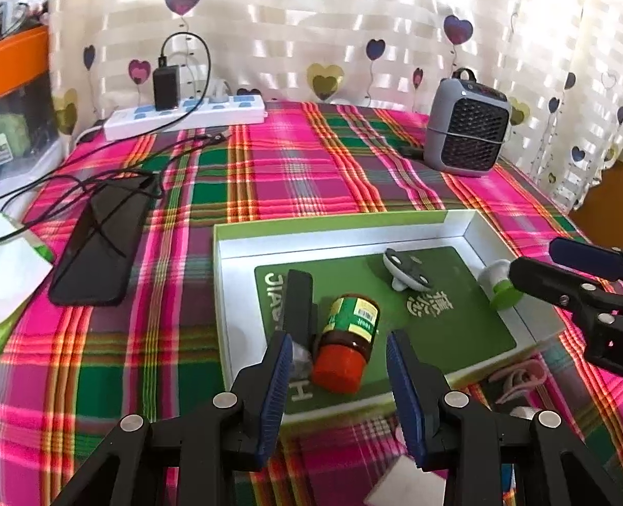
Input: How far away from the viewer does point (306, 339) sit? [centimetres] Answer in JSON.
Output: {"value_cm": 17.3}
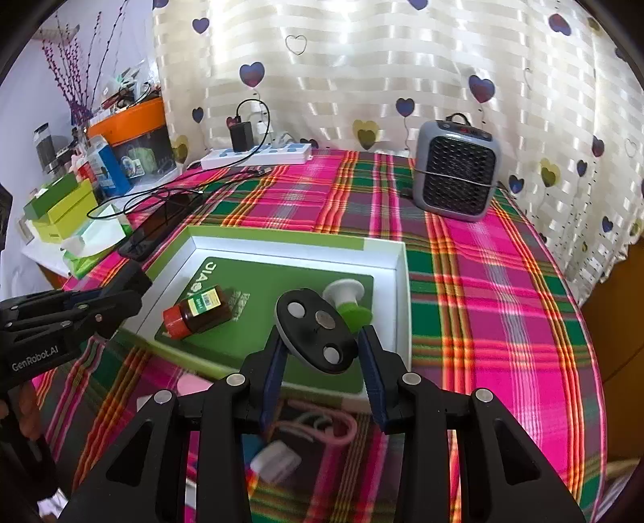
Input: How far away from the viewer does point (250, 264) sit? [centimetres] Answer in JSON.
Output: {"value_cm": 25.1}
